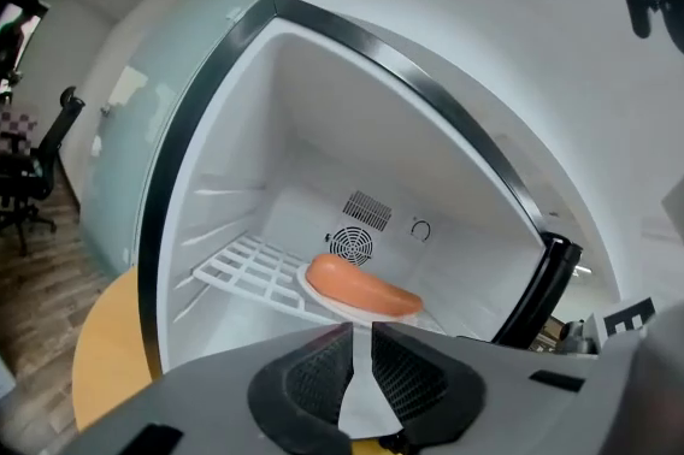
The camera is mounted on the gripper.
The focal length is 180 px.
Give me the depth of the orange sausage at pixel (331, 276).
About 19cm.
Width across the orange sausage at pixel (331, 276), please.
About 4cm.
